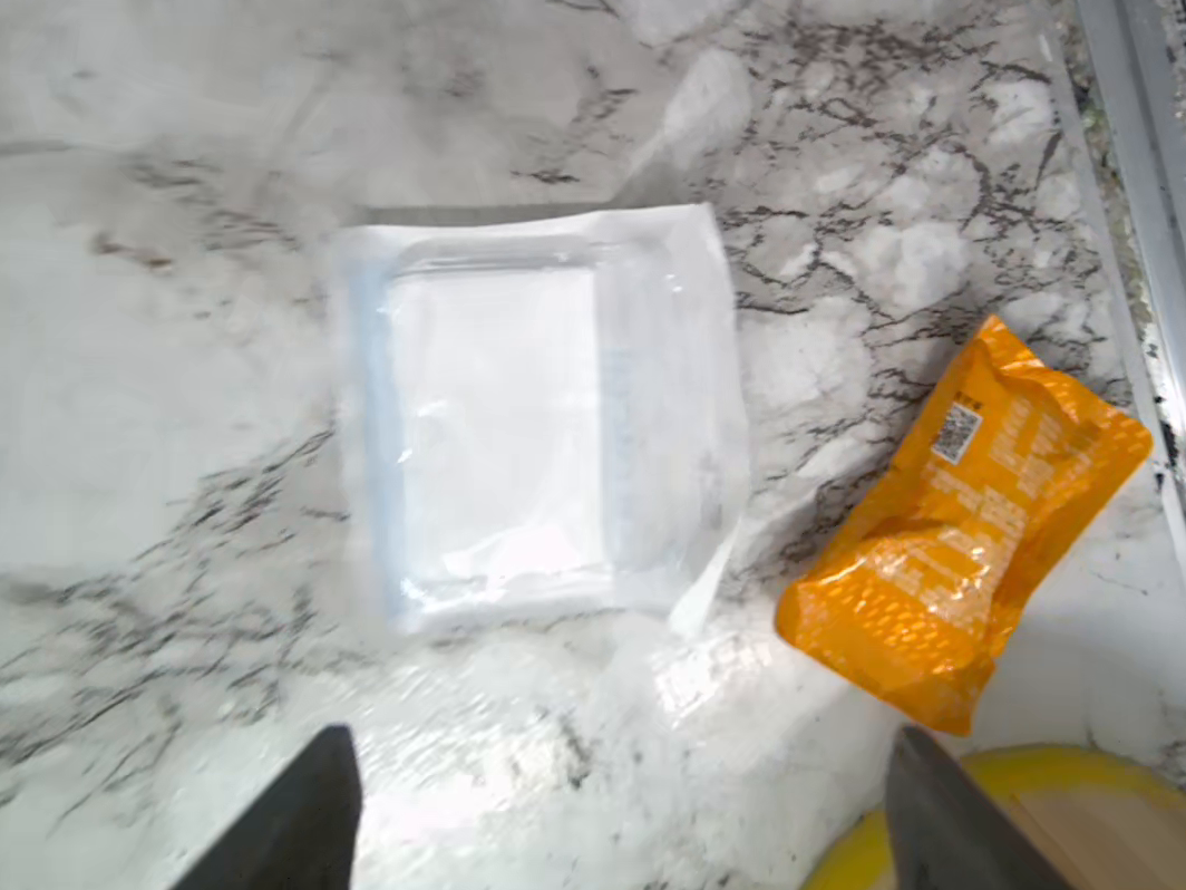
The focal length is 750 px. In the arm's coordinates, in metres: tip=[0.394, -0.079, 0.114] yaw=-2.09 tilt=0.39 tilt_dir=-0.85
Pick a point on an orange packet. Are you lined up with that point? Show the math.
Orange packet: pixel (961, 515)
Where the gripper would land: (577, 525)
Error right in the image ≈ 0.098 m
Error up in the image ≈ 0.004 m
Image right, in the arm's axes = (cos(yaw), sin(yaw)) = (cos(-2.09), sin(-2.09)) = (-0.496, -0.868)
Image up, in the arm's axes = (-sin(yaw), cos(yaw)) = (0.868, -0.496)
Move = error right × image right + error up × image up = 0.098 × (-0.496, -0.868) + 0.004 × (0.868, -0.496) = (-0.045, -0.087) m
New position = tip + move = (0.394, -0.079) + (-0.045, -0.087) = (0.349, -0.166) m
Distance to move = √((-0.045)² + (-0.087)²) = 0.098 m
Lined up (within 0.02 m)? 0.098 ≥ 0.02, so no
